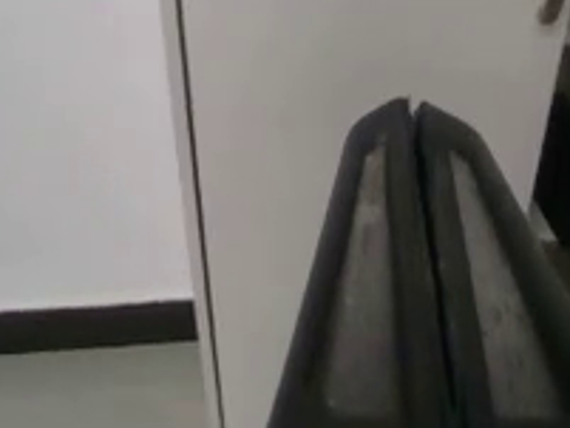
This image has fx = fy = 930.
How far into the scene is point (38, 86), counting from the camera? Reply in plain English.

In this image, the depth of point (38, 86) is roughly 0.885 meters.

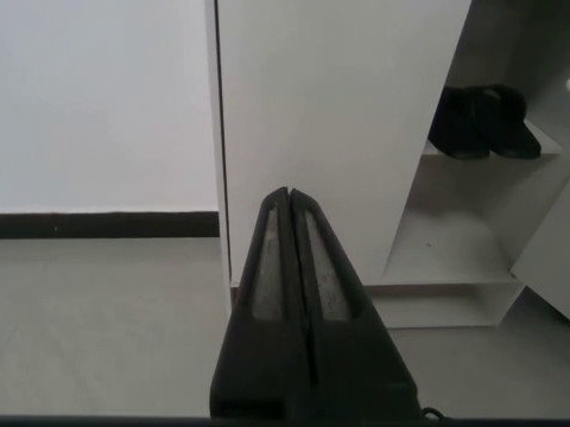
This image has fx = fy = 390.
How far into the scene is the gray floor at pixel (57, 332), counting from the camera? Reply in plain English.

In this image, the depth of the gray floor at pixel (57, 332) is roughly 0.680 meters.

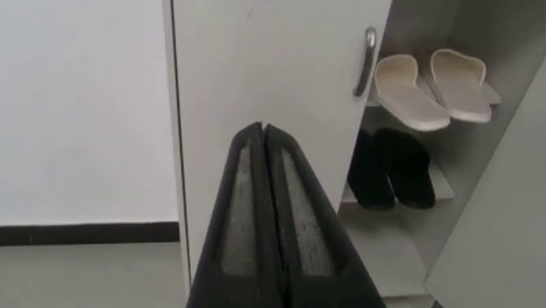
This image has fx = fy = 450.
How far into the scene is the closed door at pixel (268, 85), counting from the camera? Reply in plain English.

In this image, the depth of the closed door at pixel (268, 85) is roughly 0.535 meters.

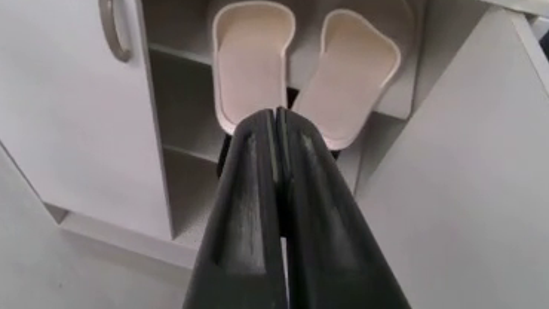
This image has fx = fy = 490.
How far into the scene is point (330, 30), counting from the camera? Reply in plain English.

In this image, the depth of point (330, 30) is roughly 0.525 meters.

